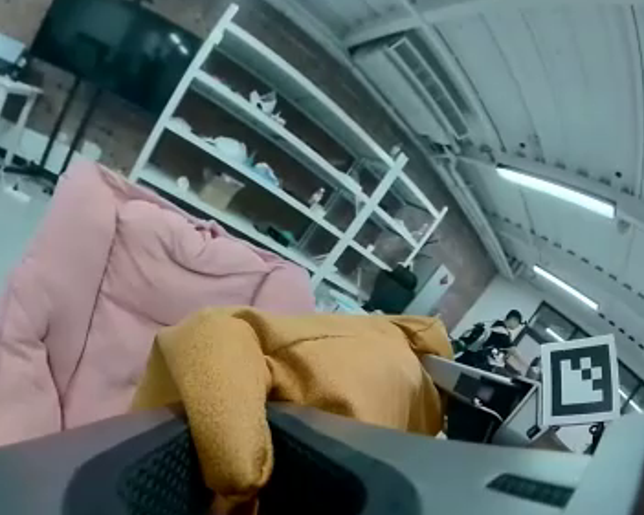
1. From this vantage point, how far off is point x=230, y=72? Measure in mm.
2191
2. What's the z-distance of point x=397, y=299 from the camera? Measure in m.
3.198
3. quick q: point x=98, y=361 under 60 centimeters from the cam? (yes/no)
yes
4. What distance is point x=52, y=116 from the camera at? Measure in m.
1.512
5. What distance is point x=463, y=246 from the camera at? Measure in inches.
202.1
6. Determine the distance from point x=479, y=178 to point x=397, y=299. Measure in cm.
238.4
